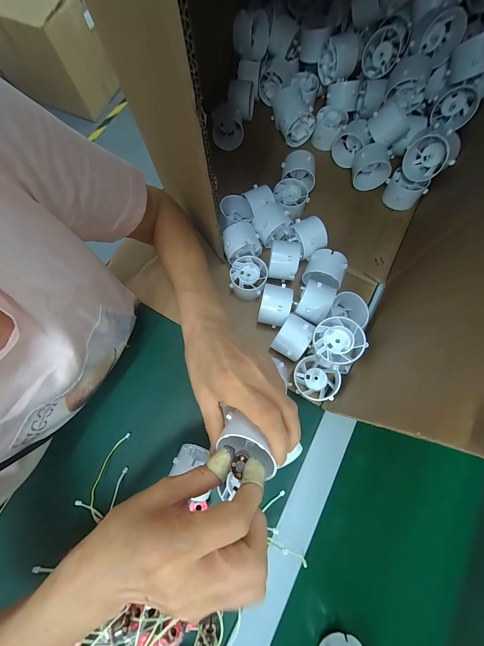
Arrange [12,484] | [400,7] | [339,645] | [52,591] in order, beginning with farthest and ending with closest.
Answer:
[400,7] → [339,645] → [12,484] → [52,591]

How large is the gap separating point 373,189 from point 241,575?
18.11 inches

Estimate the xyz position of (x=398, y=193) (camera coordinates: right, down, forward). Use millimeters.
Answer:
(223, -185, 328)

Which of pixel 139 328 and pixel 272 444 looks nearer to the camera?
pixel 272 444

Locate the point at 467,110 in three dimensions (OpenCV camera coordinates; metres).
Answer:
(0.309, -0.291, 0.316)

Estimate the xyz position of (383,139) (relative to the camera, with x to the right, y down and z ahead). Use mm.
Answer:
(195, -252, 318)

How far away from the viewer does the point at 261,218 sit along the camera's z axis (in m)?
0.307

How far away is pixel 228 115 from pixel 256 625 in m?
0.657

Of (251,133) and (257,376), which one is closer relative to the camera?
(257,376)

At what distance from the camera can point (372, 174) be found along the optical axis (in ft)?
1.150

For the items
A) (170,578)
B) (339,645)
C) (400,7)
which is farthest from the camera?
(400,7)

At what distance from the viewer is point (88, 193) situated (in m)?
0.196

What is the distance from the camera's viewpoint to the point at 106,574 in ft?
0.455

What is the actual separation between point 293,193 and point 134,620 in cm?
51.6

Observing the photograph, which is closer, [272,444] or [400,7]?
[272,444]

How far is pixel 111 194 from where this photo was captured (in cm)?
20.9

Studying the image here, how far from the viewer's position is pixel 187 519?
13.4 centimetres

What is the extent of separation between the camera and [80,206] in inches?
7.75

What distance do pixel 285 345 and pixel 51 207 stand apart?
9.58 inches

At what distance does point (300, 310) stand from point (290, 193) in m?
0.175

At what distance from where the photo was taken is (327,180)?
1.277ft

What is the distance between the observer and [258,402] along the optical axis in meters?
0.161

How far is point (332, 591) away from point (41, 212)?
49.1 centimetres
